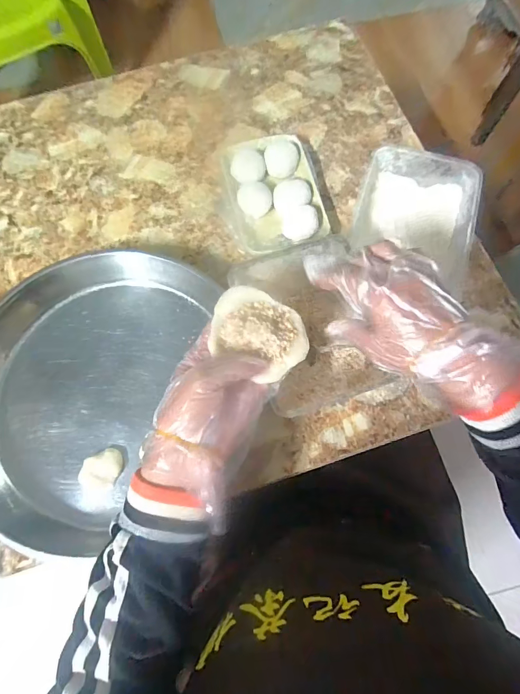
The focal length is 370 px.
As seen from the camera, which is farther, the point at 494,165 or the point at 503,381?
the point at 494,165

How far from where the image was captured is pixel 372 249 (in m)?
0.31

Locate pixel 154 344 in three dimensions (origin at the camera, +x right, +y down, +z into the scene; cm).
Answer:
(-13.8, -0.3, 48.4)

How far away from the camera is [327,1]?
165.7 cm

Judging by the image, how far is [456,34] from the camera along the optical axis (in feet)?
4.43

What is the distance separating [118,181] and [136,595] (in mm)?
540

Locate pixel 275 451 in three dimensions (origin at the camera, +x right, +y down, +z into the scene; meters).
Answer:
(0.018, 0.124, 0.441)

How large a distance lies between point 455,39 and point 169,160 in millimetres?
1422

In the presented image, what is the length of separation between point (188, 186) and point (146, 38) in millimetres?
1413

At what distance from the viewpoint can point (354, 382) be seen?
1.348ft

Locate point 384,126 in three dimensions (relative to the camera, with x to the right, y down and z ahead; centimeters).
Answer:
(19.6, -34.6, 58.4)

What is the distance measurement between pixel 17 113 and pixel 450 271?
71.4 cm

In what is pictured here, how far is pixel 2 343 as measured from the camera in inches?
18.24

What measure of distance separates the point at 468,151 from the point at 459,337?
4.055 ft

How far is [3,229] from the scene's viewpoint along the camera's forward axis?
0.54m

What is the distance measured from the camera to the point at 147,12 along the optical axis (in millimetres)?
1442

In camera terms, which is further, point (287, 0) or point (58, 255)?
point (287, 0)

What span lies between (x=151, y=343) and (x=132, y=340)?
0.03m

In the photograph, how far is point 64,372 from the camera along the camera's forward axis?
0.47 meters

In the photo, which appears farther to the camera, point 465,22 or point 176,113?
point 465,22

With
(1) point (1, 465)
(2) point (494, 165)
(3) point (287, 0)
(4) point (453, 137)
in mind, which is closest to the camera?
(1) point (1, 465)

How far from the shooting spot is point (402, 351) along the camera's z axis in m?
0.27

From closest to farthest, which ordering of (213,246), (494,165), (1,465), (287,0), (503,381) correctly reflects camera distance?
(503,381)
(1,465)
(213,246)
(494,165)
(287,0)
